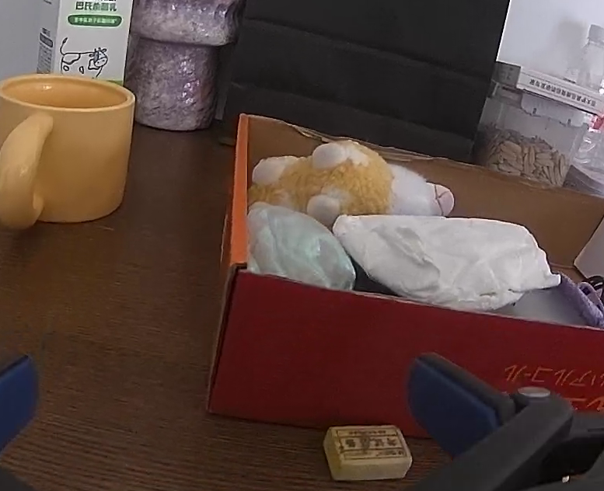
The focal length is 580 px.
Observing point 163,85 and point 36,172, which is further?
point 163,85

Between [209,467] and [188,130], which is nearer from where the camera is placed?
[209,467]

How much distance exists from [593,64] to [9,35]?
727mm

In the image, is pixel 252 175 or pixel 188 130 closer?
pixel 252 175

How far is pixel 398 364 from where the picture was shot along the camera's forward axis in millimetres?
223

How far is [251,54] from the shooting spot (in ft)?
1.784

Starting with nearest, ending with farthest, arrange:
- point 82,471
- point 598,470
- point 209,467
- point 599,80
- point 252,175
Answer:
point 598,470 → point 82,471 → point 209,467 → point 252,175 → point 599,80

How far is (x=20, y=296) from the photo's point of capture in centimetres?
26.8

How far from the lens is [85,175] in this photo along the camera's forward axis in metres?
0.340

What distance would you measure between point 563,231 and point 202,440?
0.369 meters

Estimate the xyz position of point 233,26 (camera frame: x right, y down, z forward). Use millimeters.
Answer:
(-64, -217, 545)

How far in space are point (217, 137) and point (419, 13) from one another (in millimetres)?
241

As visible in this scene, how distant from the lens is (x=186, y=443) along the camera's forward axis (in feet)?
0.705

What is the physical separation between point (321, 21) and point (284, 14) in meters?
0.037

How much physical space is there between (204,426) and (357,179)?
0.172m

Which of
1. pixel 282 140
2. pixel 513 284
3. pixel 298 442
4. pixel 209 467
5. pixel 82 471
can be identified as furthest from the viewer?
pixel 282 140

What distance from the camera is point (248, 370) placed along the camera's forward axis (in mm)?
221

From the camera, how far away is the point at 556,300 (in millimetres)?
287

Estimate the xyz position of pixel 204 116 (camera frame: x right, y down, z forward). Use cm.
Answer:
(-10.0, -13.4, 58.9)

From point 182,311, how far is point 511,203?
0.935ft

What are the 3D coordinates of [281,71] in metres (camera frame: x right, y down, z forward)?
(-0.018, -0.170, 0.552)

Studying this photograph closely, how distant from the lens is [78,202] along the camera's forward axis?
347 millimetres

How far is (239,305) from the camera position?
8.15 inches
